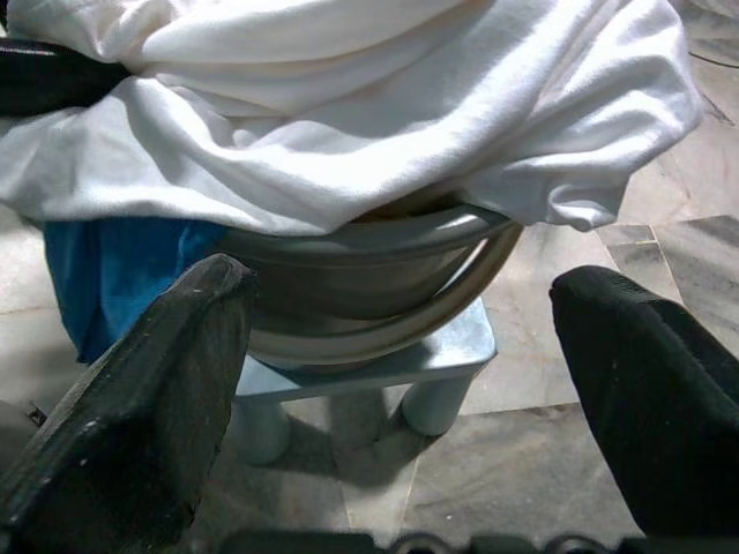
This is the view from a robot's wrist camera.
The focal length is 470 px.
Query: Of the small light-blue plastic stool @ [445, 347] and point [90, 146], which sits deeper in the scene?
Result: The small light-blue plastic stool @ [445, 347].
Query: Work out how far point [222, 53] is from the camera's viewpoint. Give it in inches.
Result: About 6.4 inches.
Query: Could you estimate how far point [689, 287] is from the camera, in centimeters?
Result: About 89.3 centimeters.
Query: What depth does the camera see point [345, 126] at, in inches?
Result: About 6.8 inches.
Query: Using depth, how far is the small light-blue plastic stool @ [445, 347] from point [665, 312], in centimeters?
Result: About 40.8 centimeters.
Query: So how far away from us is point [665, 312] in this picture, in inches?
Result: About 2.8 inches.
